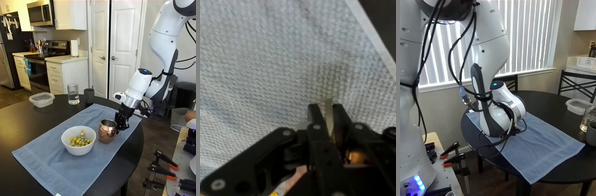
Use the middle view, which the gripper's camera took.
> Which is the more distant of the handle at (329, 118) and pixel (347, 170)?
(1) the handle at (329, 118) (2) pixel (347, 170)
(1)
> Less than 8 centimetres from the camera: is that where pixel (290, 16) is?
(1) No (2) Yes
(1)
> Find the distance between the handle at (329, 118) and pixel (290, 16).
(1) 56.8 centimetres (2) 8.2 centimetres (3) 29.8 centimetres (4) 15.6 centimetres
(2)
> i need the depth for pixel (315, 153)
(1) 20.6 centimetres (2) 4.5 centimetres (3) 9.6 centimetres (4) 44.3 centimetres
(3)
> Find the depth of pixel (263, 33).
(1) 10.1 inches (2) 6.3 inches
(2)
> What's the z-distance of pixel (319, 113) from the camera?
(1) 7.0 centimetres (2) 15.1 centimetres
(2)
